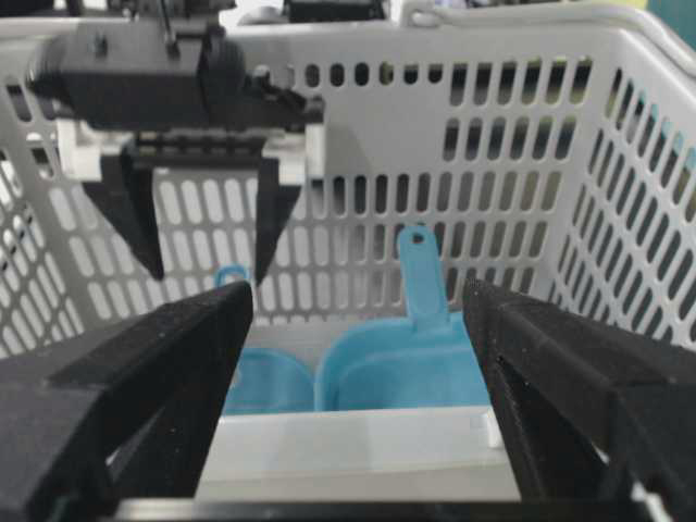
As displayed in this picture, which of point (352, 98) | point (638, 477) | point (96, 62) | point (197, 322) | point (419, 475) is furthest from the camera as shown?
point (352, 98)

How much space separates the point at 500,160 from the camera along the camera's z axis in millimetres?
468

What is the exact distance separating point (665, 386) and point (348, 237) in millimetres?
413

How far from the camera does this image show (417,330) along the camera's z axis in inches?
15.77

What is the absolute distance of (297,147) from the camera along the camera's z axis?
1.176 feet

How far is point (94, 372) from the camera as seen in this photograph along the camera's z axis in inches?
3.64

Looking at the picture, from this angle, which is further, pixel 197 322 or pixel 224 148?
pixel 224 148

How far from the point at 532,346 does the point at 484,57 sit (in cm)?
34.4

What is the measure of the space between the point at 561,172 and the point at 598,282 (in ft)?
0.261

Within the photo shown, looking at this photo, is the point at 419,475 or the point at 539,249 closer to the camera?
the point at 419,475

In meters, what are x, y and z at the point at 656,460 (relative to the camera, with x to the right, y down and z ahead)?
(0.034, 0.021, 0.078)

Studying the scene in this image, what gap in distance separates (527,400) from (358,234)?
0.391m

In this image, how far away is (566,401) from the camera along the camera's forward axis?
0.320ft

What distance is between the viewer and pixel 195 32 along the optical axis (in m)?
0.321

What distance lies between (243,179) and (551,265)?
9.10 inches

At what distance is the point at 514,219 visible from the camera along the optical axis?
0.497 metres

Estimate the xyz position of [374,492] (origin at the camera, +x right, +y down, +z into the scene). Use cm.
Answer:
(0.9, 6.3, 20.3)

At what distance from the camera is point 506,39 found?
1.355 feet

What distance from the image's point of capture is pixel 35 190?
45.6 centimetres

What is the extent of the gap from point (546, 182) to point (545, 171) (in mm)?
18

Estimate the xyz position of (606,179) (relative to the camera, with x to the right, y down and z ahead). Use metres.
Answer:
(0.164, -0.057, 0.442)

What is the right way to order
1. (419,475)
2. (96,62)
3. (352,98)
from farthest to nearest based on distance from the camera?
(352,98) > (96,62) > (419,475)
